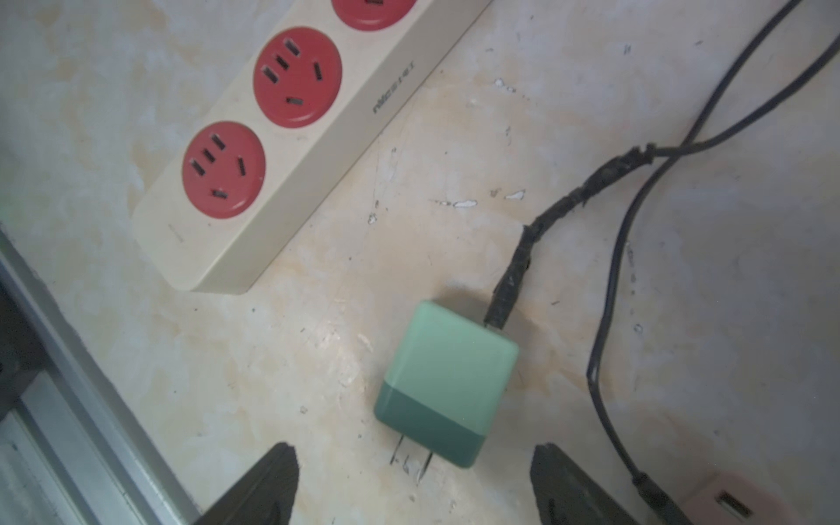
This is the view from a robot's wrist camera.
Question: Estimate where the mint-green cube-shaped charger plug is relative to the camera in 3D, returning x, y, z in centimetres with axes x right, y down, z forward.
Answer: 1.1, 3.1, 10.2

Question: position of the power strip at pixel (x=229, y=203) wrt camera, x right, y down, z forward, units centimetres?
Answer: -7.5, -2.9, 11.7

